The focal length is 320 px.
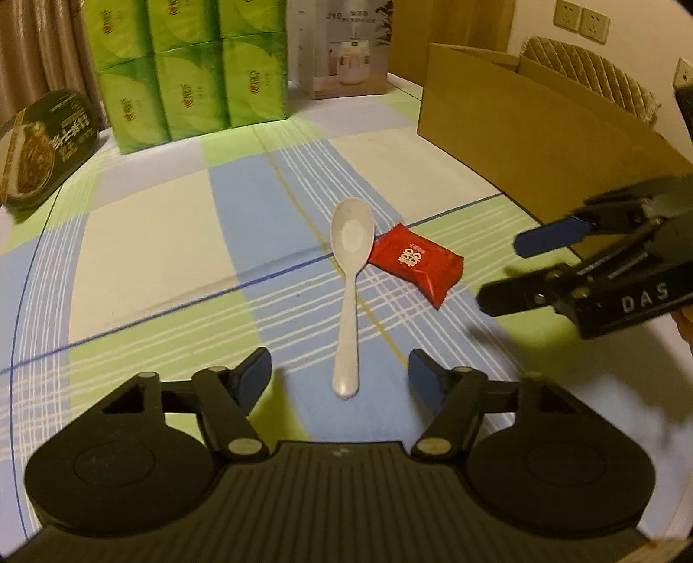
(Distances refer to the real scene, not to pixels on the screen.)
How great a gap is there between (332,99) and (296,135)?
0.145 metres

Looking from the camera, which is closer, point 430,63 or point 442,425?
point 442,425

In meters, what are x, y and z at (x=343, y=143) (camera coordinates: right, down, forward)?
(0.003, -0.149, 0.346)

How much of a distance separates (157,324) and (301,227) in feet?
0.424

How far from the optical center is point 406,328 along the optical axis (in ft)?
0.632

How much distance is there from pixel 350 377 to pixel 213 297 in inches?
4.05

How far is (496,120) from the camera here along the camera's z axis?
265 mm

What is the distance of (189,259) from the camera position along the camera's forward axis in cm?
22.2

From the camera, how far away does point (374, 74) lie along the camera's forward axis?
1.460ft

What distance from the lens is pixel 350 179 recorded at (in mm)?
296

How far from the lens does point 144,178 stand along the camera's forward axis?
295 mm

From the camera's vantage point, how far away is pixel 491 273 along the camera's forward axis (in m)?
0.225

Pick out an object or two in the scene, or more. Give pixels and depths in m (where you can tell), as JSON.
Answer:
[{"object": "white plastic spoon", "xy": [348, 277], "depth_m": 0.216}, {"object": "dark meal tray", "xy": [39, 147]}, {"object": "white appliance box", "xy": [341, 47], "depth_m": 0.391}, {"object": "open cardboard box", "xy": [541, 143], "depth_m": 0.232}, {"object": "red snack packet", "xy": [415, 263], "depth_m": 0.210}]

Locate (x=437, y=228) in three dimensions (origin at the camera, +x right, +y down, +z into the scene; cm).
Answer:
(7.9, -3.9, 25.6)

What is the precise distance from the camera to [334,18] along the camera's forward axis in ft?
1.153

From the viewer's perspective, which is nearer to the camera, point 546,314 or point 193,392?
point 193,392

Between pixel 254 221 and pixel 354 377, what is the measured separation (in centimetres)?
15.0

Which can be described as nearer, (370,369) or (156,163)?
(370,369)
